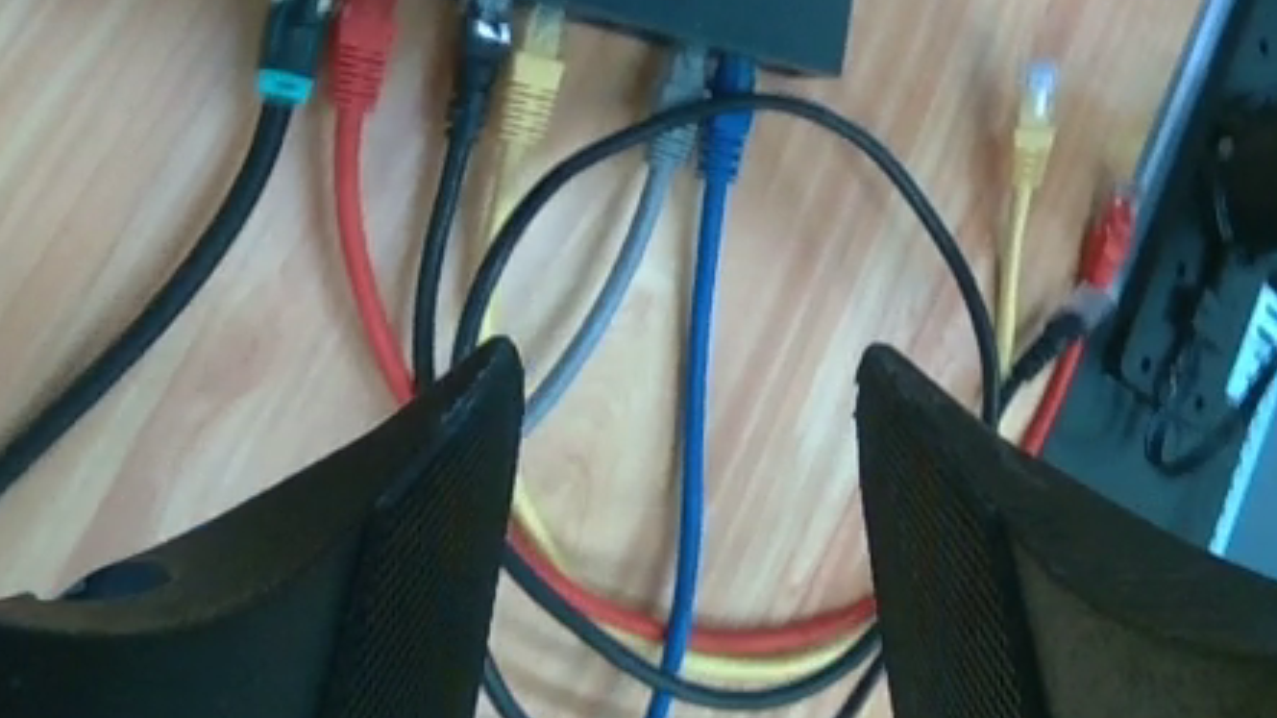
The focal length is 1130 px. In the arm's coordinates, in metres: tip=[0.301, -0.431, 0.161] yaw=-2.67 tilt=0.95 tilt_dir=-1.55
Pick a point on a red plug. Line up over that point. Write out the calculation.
Red plug: pixel (364, 36)
Going straight down, the gripper lands at: (376, 277)
Error right in the image ≈ -0.007 m
Error up in the image ≈ 0.056 m
Image right, in the arm's axes = (cos(yaw), sin(yaw)) = (cos(-2.67), sin(-2.67)) = (-0.891, -0.454)
Image up, in the arm's axes = (-sin(yaw), cos(yaw)) = (0.454, -0.891)
Move = error right × image right + error up × image up = -0.007 × (-0.891, -0.454) + 0.056 × (0.454, -0.891) = (0.032, -0.047) m
Goal = tip + move = (0.301, -0.431) + (0.032, -0.047) = (0.333, -0.478) m
Length of the move = √(0.032² + (-0.047)²) = 0.057 m
Already lined up (within 0.02 m)? 0.057 ≥ 0.02, so no
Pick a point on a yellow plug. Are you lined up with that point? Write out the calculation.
Yellow plug: pixel (1036, 128)
Going straight down, the gripper lands at: (376, 277)
Error right in the image ≈ 0.207 m
Error up in the image ≈ 0.040 m
Image right, in the arm's axes = (cos(yaw), sin(yaw)) = (cos(-2.67), sin(-2.67)) = (-0.891, -0.454)
Image up, in the arm's axes = (-sin(yaw), cos(yaw)) = (0.454, -0.891)
Move = error right × image right + error up × image up = 0.207 × (-0.891, -0.454) + 0.040 × (0.454, -0.891) = (-0.166, -0.130) m
Goal = tip + move = (0.301, -0.431) + (-0.166, -0.130) = (0.135, -0.561) m
Length of the move = √((-0.166)² + (-0.130)²) = 0.211 m
Lined up (within 0.02 m)? 0.211 ≥ 0.02, so no
